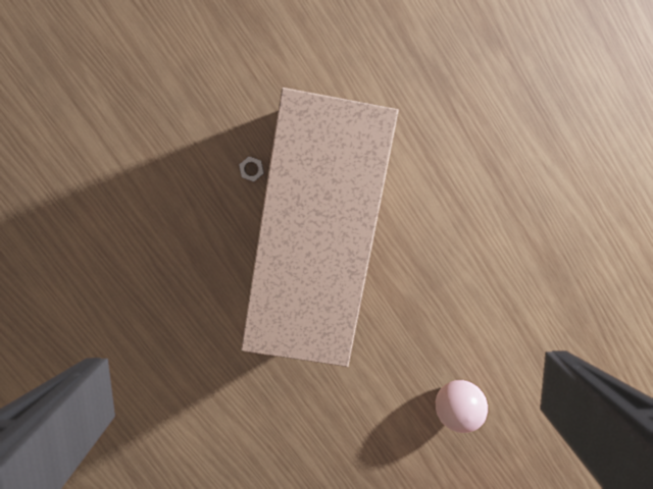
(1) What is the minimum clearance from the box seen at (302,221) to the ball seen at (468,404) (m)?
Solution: Around 0.098 m
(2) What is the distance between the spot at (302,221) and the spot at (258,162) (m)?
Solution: Around 0.096 m
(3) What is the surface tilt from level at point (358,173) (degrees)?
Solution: Around 0°
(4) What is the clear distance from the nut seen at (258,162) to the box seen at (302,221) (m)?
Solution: Around 0.010 m
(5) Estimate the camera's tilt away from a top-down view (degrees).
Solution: Around 10°
